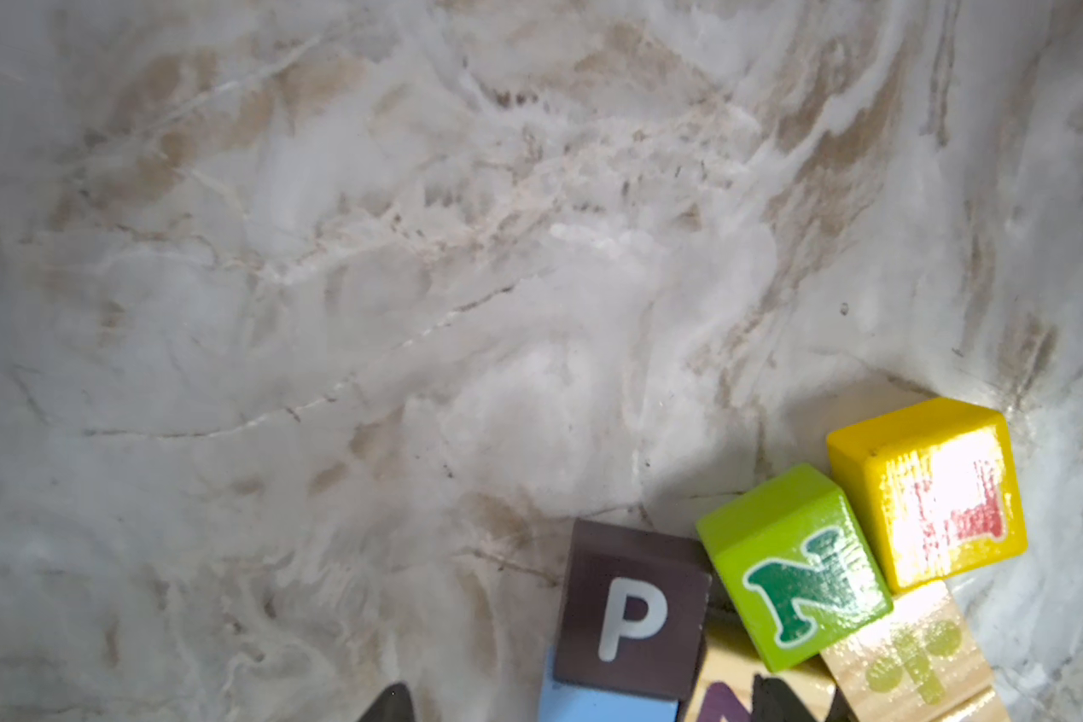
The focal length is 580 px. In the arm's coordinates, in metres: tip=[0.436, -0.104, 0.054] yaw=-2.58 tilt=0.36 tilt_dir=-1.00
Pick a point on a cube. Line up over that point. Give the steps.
Cube: pixel (637, 576)
Where the gripper would land: (591, 626)
Error right in the image ≈ 0.010 m
Error up in the image ≈ 0.010 m
Image right, in the arm's axes = (cos(yaw), sin(yaw)) = (cos(-2.58), sin(-2.58)) = (-0.846, -0.533)
Image up, in the arm's axes = (-sin(yaw), cos(yaw)) = (0.533, -0.846)
Move = error right * image right + error up * image up = 0.010 * (-0.846, -0.533) + 0.010 * (0.533, -0.846) = (-0.003, -0.014) m
Target = tip + move = (0.436, -0.104) + (-0.003, -0.014) = (0.433, -0.118) m
Length of the move = sqrt((-0.003)^2 + (-0.014)^2) = 0.014 m
Lined up already (within 0.02 m)? 0.014 < 0.02, so yes
